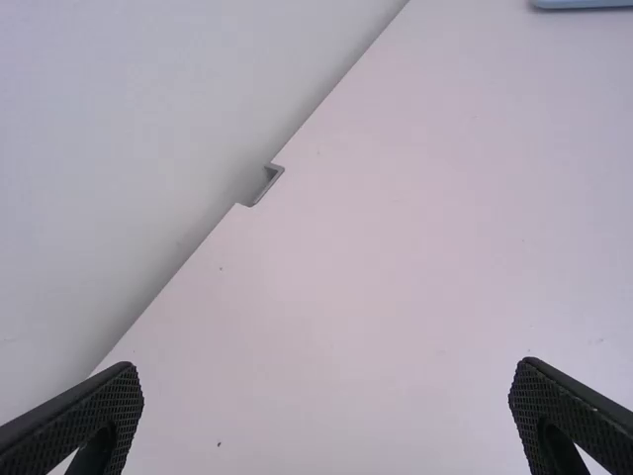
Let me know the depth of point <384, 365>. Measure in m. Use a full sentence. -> Along the camera's viewing axis, point <384, 365> is 0.293m out.
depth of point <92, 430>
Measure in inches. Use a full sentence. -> Looking through the camera, point <92, 430> is about 3.0in away.
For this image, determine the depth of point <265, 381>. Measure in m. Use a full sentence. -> The range from the camera to point <265, 381> is 0.321m.
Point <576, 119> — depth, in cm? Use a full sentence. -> Relative to the camera, point <576, 119> sits at a depth of 35.6cm.
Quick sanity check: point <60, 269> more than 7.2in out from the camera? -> Yes.
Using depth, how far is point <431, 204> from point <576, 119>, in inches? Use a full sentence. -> The distance separating point <431, 204> and point <576, 119> is roughly 6.1in.
